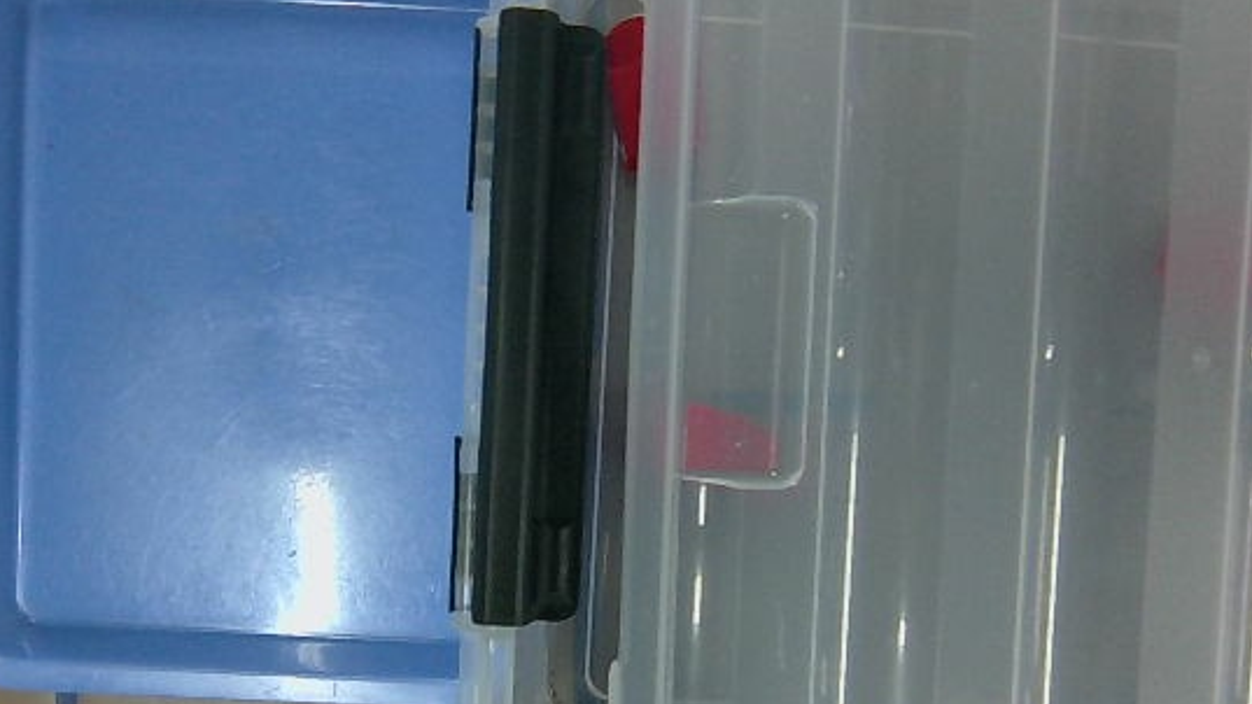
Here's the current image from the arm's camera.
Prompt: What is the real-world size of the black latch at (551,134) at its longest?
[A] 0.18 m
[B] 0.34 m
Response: A

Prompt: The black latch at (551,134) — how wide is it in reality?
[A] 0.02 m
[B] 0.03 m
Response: B

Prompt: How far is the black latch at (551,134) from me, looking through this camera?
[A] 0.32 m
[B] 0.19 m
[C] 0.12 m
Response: A

